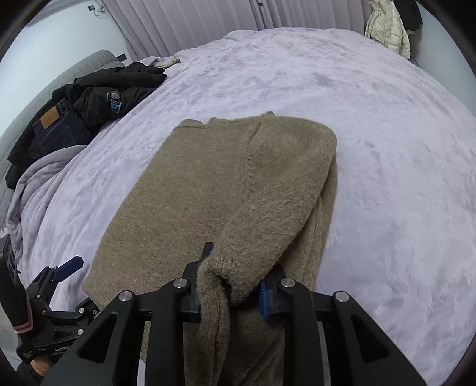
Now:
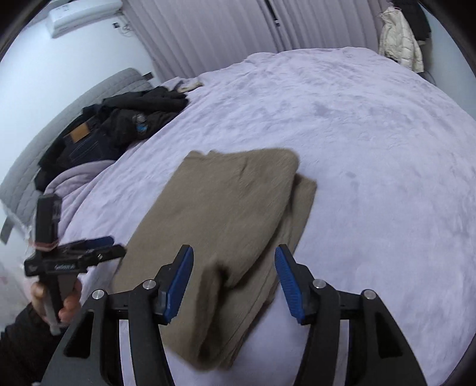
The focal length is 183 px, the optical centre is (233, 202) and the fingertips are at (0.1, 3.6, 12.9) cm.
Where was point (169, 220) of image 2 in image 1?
[160, 201]
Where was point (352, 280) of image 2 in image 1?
[395, 254]
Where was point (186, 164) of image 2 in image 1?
[180, 134]
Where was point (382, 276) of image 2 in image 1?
[419, 248]
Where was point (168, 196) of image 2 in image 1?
[156, 172]
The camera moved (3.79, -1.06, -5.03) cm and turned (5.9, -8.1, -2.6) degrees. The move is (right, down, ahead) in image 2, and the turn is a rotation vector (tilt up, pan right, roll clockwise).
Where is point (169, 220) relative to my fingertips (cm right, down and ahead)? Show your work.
Same point in image 1: (160, 201)
Lens distortion: small
Corrected for the turn = (160, 201) rotated by (-5.9, 8.1, 2.6) degrees = (188, 217)
Disparity in x = 188 - 169 = 19 px
Pixels from centre = 188 - 233 = -45 px
Depth = (focal length × move right - pixels from centre × move ahead) / disparity = (183 × 3.79 - (-45) × (-5.03)) / 19 = (693.57 - 226.35) / 19 = 467.22 / 19 = 24.6 cm
Right of the camera ≈ -8.9 cm
Down from the camera ≈ 2.5 cm
From the fingertips = (right, down, depth) - fingertips = (-8.9, 2.5, 24.6) - (0.1, 3.6, 12.9) = (-9.0, -1.1, 11.7) cm
Between the fingers? no
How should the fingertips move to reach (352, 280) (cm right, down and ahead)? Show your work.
Same point in image 1: (395, 254)
Lens distortion: too large to triangulate
Estimated depth ≈ 12.6 cm
Right of the camera ≈ 10.6 cm
Down from the camera ≈ 6.9 cm
From the fingertips = (right, down, depth) - fingertips = (10.6, 6.9, 12.6) - (0.1, 3.6, 12.9) = (10.5, 3.3, -0.3) cm
Between the fingers? no
